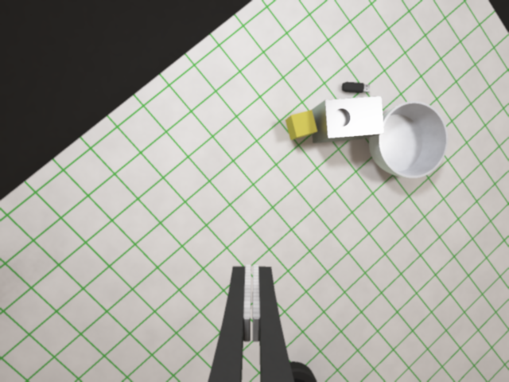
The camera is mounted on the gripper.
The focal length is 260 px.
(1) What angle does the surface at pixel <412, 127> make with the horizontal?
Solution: about 1 degree
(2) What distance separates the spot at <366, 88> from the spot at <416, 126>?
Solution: about 11.6 cm
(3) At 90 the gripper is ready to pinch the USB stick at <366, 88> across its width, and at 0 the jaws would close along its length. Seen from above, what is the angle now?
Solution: about 0 degrees
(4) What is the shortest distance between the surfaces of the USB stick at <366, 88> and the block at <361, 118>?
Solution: about 2.2 cm
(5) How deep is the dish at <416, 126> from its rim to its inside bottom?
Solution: about 4.0 cm
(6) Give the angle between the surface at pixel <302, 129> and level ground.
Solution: about 0 degrees
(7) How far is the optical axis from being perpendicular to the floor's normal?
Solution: about 81 degrees
